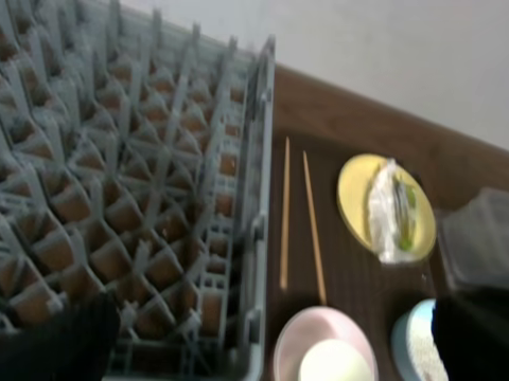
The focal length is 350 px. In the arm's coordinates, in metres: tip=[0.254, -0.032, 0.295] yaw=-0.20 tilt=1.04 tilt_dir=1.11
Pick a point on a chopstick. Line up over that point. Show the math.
Chopstick: at (309, 191)
Where the gripper would land: (146, 366)
Error right in the image ≈ 0.191 m
Error up in the image ≈ 0.242 m
Image right, in the arm's axes = (cos(yaw), sin(yaw)) = (cos(-0.20), sin(-0.20)) = (0.980, -0.199)
Image up, in the arm's axes = (-sin(yaw), cos(yaw)) = (0.199, 0.980)
Move = error right × image right + error up × image up = 0.191 × (0.980, -0.199) + 0.242 × (0.199, 0.980) = (0.235, 0.199) m
Target = tip + move = (0.254, -0.032) + (0.235, 0.199) = (0.489, 0.167) m
Distance to move = √(0.235² + 0.199²) = 0.308 m
Lined up to begin with (within 0.02 m)? 0.308 ≥ 0.02, so no
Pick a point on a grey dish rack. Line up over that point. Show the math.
Grey dish rack: at (102, 111)
Where the gripper would land: (146, 366)
Error right in the image ≈ -0.105 m
Error up in the image ≈ 0.281 m
Image right, in the arm's axes = (cos(yaw), sin(yaw)) = (cos(-0.20), sin(-0.20)) = (0.980, -0.199)
Image up, in the arm's axes = (-sin(yaw), cos(yaw)) = (0.199, 0.980)
Move = error right × image right + error up × image up = -0.105 × (0.980, -0.199) + 0.281 × (0.199, 0.980) = (-0.047, 0.296) m
Target = tip + move = (0.254, -0.032) + (-0.047, 0.296) = (0.207, 0.264) m
Distance to move = √((-0.047)² + 0.296²) = 0.300 m
Lined up to begin with (within 0.02 m)? 0.300 ≥ 0.02, so no
